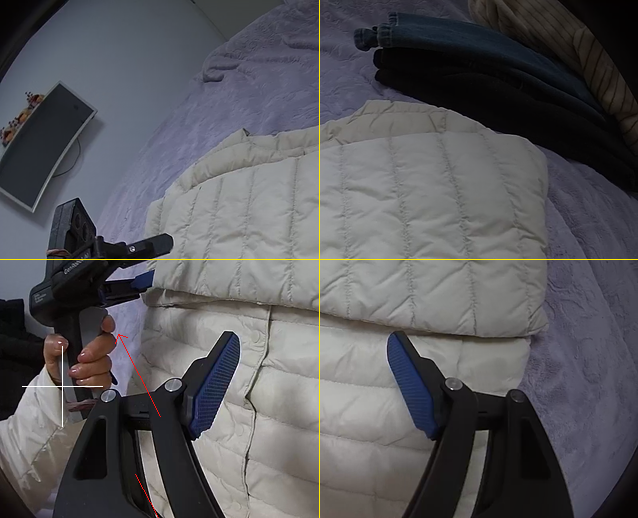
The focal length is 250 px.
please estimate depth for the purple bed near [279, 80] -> 394mm
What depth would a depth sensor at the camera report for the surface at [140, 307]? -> 304mm
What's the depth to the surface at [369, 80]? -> 282mm
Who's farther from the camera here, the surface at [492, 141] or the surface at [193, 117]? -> the surface at [193, 117]
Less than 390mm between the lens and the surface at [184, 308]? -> yes
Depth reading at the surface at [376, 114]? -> 207mm
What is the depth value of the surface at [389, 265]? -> 159mm
